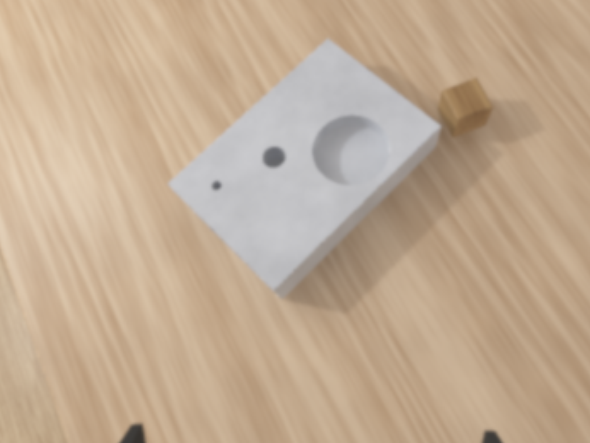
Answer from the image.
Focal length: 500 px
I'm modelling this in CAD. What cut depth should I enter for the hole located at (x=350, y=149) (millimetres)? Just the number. 12
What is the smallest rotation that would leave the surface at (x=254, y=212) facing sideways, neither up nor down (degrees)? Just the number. 90
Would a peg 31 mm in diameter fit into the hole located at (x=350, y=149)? yes
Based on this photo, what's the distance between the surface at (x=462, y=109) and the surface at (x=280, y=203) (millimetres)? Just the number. 146
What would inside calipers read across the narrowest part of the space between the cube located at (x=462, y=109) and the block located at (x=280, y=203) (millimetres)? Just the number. 14
